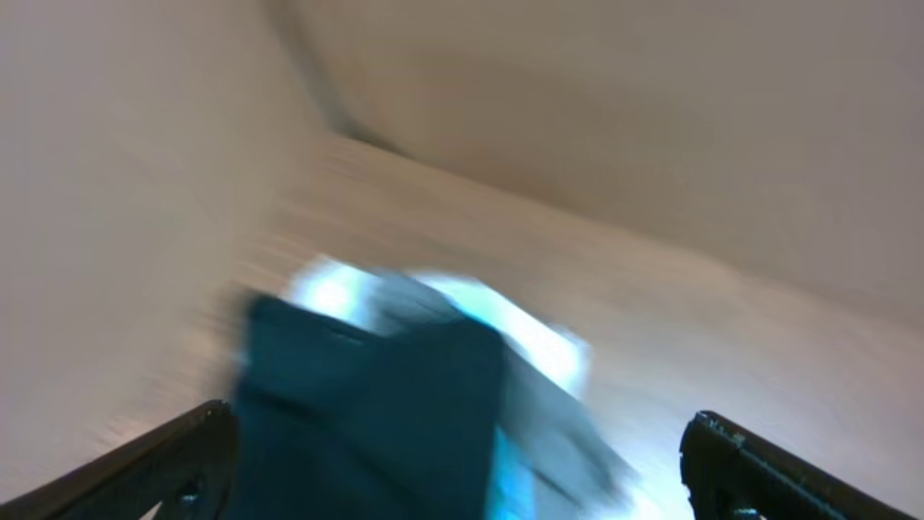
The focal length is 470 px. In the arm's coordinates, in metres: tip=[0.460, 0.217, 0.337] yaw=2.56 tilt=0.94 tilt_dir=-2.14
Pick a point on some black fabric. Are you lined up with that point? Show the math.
Black fabric: pixel (367, 409)
Spot straight below the gripper: (468, 490)
Gap right in the image ~ -0.079 m
Gap up in the image ~ 0.055 m
Image right, in the arm's axes = (cos(yaw), sin(yaw)) = (cos(2.56), sin(2.56)) = (-0.836, 0.549)
Image up, in the arm's axes = (-sin(yaw), cos(yaw)) = (-0.549, -0.836)
Move = gap right * image right + gap up * image up = -0.079 * (-0.836, 0.549) + 0.055 * (-0.549, -0.836) = (0.036, -0.089) m
New position = tip + move = (0.460, 0.217) + (0.036, -0.089) = (0.496, 0.128) m
Distance to move = sqrt(0.036**2 + (-0.089)**2) = 0.096 m
Lined up (within 0.02 m)? 0.096 >= 0.02, so no
